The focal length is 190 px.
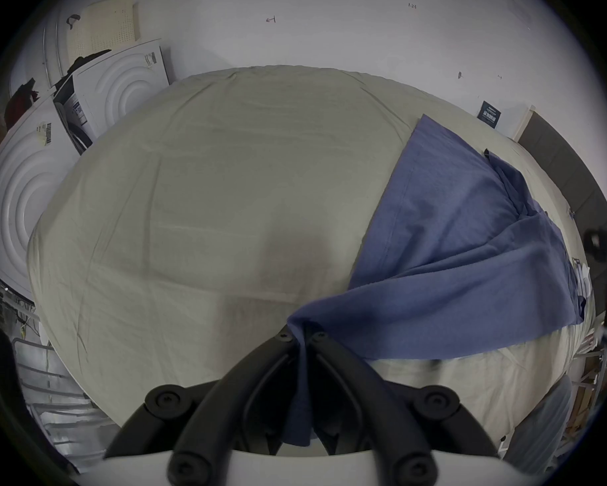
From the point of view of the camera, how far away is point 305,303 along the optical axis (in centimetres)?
11.9

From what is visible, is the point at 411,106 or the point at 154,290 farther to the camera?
the point at 411,106

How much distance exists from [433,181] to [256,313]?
0.768ft

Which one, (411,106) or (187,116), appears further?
(411,106)

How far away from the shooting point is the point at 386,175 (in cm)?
18.5

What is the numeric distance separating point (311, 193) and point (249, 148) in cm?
10.3

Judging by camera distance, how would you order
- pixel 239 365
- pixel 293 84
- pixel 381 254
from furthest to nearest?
1. pixel 293 84
2. pixel 381 254
3. pixel 239 365

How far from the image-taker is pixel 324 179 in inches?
6.93

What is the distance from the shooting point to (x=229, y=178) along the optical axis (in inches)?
6.86

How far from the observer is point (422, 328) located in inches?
4.53

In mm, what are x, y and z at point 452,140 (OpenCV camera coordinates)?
(278, -189, 244)

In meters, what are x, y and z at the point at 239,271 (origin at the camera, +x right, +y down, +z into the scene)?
(-0.046, 0.020, 0.129)

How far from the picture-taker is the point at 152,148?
21.6cm

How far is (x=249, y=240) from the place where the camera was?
0.142 m

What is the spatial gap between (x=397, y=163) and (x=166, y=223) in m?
0.259

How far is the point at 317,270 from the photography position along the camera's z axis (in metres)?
0.132

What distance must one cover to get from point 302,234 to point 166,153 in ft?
0.780

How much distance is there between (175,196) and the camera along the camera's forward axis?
0.535ft

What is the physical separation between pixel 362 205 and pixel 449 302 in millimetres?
116

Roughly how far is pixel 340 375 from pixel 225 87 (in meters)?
0.605

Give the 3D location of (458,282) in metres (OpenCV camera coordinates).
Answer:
(0.132, 0.034, 0.123)

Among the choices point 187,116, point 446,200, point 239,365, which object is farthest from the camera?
point 187,116

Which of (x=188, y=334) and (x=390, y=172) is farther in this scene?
(x=390, y=172)
